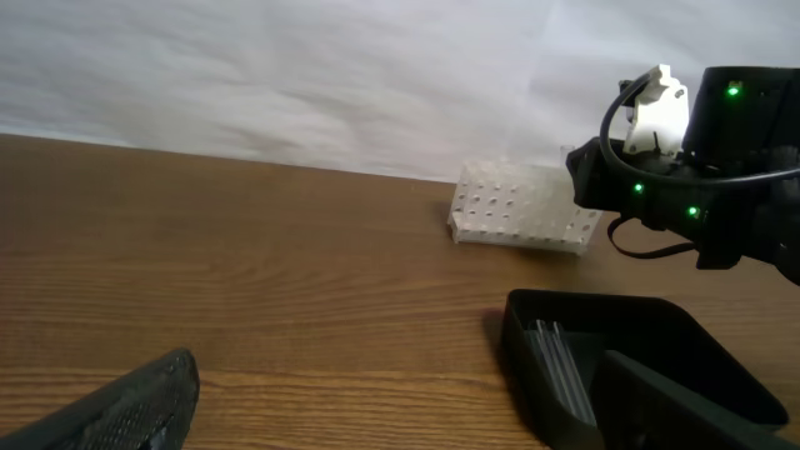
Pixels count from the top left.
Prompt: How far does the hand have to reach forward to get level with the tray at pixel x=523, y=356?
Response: ~17.6 centimeters.

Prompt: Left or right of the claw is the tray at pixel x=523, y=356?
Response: Right.

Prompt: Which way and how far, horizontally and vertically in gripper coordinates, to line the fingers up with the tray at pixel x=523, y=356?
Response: Right by 9.3 centimeters / down by 16.2 centimeters.

